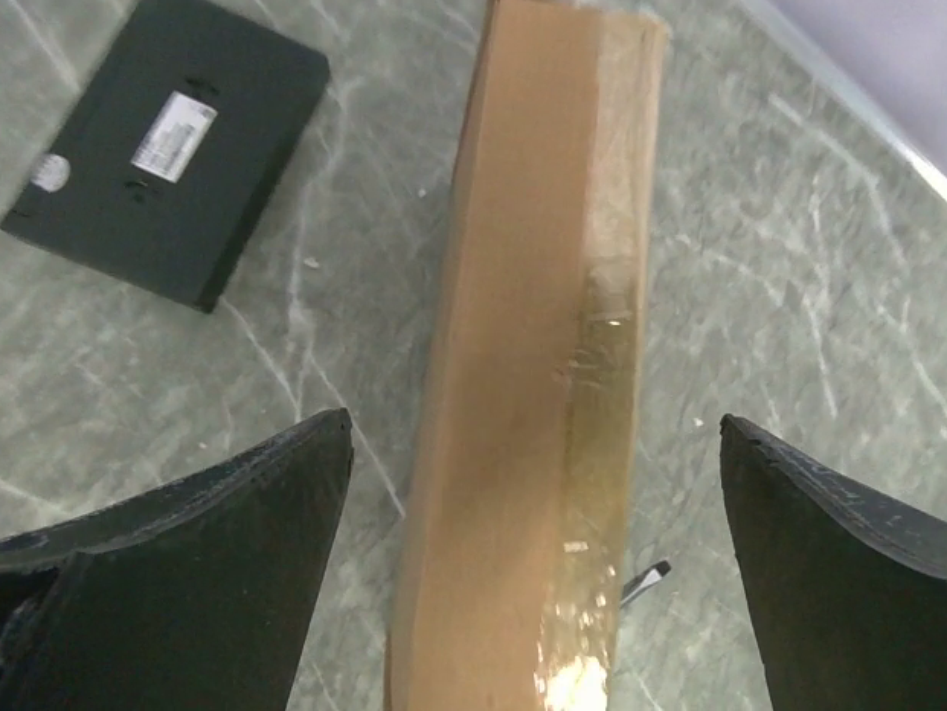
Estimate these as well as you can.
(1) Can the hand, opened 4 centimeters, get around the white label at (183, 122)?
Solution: yes
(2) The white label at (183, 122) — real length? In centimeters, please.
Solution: It comes to about 4.5 centimeters.
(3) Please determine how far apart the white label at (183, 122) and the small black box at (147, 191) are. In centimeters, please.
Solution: Looks like 4.2 centimeters.
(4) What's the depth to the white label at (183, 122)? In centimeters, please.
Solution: Its depth is about 34.6 centimeters.
